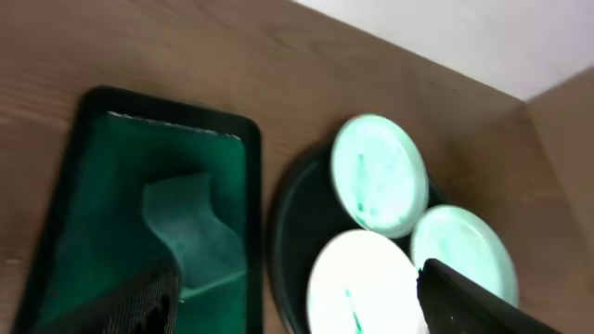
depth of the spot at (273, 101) 44.9 cm
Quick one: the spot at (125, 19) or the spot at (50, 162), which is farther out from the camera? the spot at (125, 19)
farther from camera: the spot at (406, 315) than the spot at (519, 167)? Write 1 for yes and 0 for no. 0
